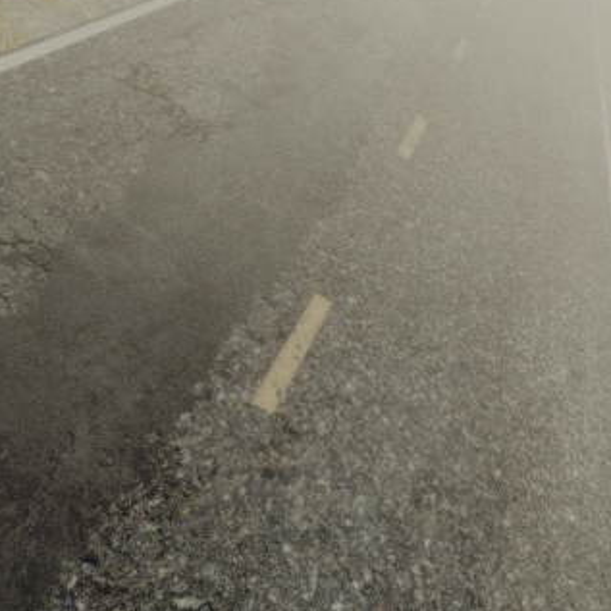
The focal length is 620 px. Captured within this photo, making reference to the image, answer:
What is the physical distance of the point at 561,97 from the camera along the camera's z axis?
1414 centimetres

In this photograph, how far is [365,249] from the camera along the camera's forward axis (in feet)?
20.8

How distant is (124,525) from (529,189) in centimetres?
815

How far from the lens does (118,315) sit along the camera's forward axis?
4.34m

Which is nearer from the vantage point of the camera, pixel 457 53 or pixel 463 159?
pixel 463 159

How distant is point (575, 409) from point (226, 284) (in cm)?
373

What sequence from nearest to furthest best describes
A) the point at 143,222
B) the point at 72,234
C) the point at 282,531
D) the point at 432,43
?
the point at 282,531, the point at 72,234, the point at 143,222, the point at 432,43

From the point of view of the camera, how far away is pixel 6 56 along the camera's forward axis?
20.3 ft

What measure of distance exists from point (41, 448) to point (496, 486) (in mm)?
3429

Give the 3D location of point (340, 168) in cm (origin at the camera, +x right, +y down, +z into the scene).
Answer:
(38, -147, 731)

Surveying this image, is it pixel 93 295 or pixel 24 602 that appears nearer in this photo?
pixel 24 602

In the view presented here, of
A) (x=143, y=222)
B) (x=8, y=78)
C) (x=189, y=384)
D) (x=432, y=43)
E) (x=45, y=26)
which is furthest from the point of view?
(x=432, y=43)

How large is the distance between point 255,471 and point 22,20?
576 cm

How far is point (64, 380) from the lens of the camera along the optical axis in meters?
3.77

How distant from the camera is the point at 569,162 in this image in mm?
11411

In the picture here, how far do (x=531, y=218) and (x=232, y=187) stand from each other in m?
4.71

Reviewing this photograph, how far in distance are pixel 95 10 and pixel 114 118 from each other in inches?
98.4

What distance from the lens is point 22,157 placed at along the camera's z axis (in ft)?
16.9

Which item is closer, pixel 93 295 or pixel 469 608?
pixel 469 608

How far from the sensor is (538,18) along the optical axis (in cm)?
1857

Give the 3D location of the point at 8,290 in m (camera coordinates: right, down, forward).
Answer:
(-1.97, -0.08, 4.11)

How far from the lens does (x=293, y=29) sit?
975 centimetres

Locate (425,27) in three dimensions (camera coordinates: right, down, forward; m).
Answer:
(2.24, -5.11, 12.77)
